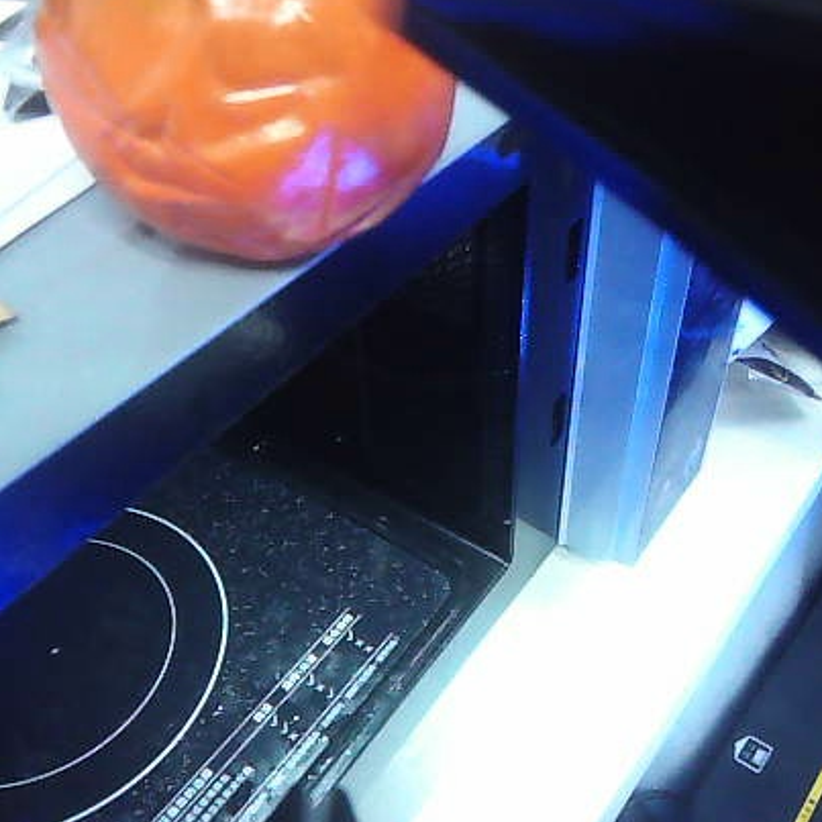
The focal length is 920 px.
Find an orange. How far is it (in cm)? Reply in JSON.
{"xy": [245, 92], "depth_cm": 15.1}
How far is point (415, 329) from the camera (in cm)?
34.4
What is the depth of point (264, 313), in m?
0.191
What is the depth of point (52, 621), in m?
0.400
